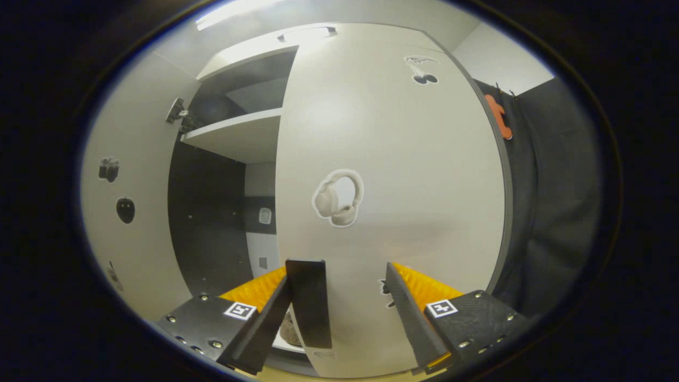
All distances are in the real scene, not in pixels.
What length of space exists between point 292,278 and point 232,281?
1.334ft

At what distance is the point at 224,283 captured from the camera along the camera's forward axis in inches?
12.41

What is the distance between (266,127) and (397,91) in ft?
0.61

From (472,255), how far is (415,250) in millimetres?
67

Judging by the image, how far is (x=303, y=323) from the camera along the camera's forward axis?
0.11 meters

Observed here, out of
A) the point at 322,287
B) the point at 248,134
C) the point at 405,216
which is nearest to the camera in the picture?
the point at 322,287

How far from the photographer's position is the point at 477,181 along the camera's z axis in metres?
0.13

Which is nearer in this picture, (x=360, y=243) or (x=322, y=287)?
(x=322, y=287)

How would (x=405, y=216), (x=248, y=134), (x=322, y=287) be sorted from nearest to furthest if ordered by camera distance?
(x=322, y=287)
(x=405, y=216)
(x=248, y=134)

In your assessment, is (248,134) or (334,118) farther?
(248,134)

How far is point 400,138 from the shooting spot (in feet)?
0.46

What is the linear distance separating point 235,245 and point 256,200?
16.6cm

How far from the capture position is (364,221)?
0.14 m

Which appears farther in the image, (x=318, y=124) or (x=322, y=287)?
(x=318, y=124)

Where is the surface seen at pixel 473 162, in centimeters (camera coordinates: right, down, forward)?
(13.0, -3.3, 13.0)

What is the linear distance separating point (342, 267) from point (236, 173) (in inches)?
16.97

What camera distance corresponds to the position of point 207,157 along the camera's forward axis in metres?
0.29

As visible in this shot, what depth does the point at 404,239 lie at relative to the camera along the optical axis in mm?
131

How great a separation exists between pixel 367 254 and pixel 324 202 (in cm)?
6.0

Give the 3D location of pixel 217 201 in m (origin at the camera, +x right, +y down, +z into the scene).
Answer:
(-0.289, 0.025, 0.341)

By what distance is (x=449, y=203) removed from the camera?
0.13 meters

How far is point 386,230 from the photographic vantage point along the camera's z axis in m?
0.13

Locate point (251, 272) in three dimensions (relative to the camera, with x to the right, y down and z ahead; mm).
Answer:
(-290, 301, 458)
